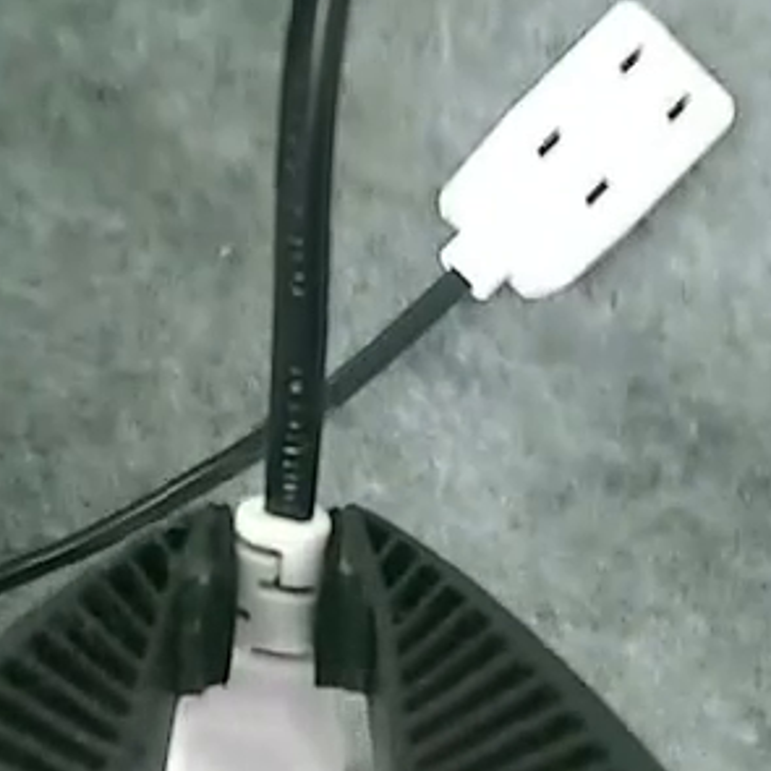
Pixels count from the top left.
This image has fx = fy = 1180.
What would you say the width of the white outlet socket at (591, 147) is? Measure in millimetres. 32 mm
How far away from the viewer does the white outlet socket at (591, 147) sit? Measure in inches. 8.9 in
